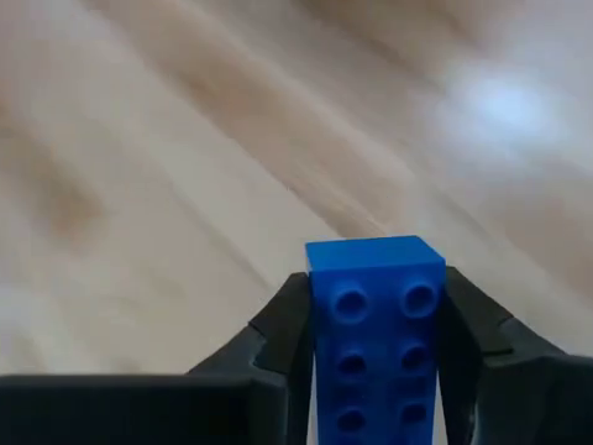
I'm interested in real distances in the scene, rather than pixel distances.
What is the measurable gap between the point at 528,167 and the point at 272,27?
0.448ft

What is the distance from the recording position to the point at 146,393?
3.5cm

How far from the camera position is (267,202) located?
200 mm

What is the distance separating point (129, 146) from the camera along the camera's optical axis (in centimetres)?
23.8

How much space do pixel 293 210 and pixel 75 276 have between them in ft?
0.508

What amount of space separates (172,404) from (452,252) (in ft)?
0.495

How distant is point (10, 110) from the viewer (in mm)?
283

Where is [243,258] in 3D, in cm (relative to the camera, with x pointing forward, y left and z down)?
(20.6, 2.7, 1.9)

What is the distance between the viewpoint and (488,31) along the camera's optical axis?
160 mm

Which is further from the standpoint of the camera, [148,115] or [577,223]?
[148,115]

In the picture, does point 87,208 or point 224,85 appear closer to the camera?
point 224,85

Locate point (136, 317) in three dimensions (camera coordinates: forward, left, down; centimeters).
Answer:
(23.4, 9.3, 5.5)

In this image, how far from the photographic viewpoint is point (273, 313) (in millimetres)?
80

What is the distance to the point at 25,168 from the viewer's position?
0.904 ft

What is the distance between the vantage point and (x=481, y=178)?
16.1cm

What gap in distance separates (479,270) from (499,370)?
11.3 centimetres

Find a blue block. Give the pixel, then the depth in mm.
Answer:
[376,328], 85 mm

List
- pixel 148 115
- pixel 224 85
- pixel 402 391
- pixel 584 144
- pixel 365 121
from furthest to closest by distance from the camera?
pixel 148 115 > pixel 224 85 > pixel 365 121 > pixel 584 144 > pixel 402 391
